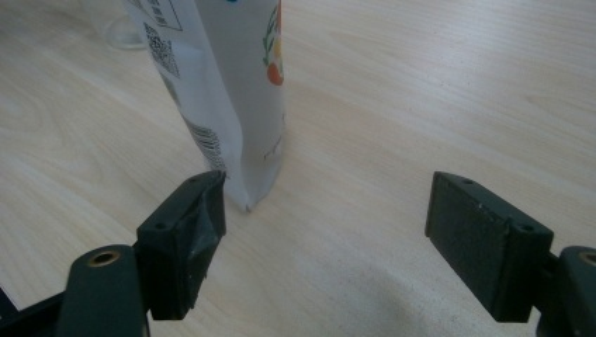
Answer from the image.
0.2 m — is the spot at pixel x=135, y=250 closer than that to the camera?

yes

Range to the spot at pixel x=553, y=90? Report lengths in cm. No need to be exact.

19 cm

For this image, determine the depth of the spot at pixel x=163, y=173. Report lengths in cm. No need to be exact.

18 cm

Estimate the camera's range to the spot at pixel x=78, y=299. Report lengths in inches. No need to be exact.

2 in

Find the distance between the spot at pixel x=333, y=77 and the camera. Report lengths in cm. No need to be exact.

21 cm

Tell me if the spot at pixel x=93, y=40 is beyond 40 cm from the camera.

no

